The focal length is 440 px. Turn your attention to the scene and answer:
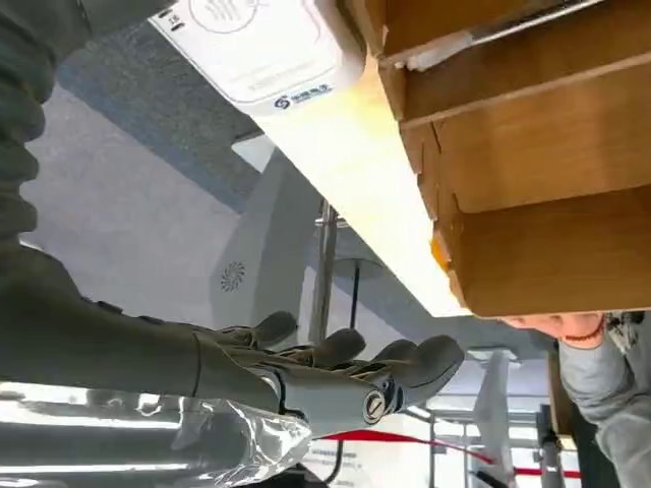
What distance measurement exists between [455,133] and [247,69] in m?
0.113

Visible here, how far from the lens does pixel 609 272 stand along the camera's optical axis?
0.198m

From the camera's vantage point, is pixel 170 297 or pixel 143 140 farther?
pixel 170 297

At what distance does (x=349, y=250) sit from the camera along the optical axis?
2.219 m

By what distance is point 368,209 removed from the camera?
404 millimetres

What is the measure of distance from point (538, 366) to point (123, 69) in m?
3.922

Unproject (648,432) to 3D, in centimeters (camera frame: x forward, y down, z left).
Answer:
(60.4, 26.5, -45.3)

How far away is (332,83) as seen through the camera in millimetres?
240

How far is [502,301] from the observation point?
219mm

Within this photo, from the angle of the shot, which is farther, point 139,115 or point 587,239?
point 139,115

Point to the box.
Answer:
(559, 132)

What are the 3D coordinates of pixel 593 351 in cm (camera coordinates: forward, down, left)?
(58.0, 14.4, -35.9)

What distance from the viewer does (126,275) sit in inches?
108.21

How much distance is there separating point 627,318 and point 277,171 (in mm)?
971

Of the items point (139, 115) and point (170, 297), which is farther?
point (170, 297)

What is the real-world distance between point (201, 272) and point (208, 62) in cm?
247.3

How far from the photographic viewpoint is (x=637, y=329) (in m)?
0.730

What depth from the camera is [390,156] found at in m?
0.334
